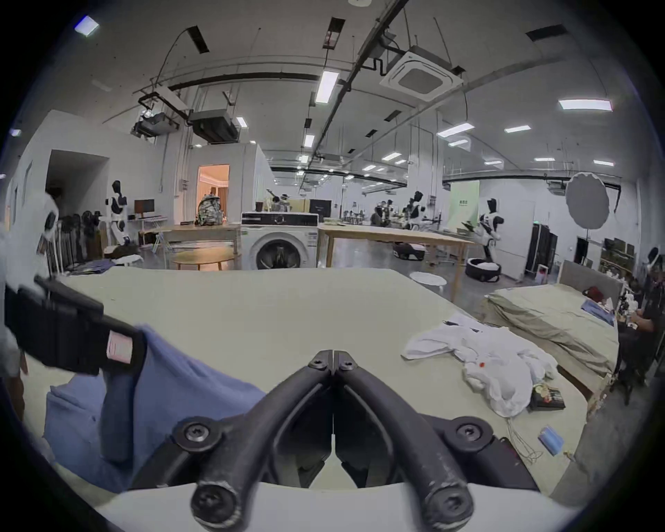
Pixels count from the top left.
farthest of point <209, 113> and point <439, 120> = point <439, 120>
point <186, 166> distance to camera = 4.61 metres
point <501, 254> distance from lens = 3.19 metres
depth of point <273, 97> = 5.15 metres
estimated 3D distance, point <439, 120> to point <273, 97> = 6.05 metres
depth of point <224, 128> = 4.01 metres
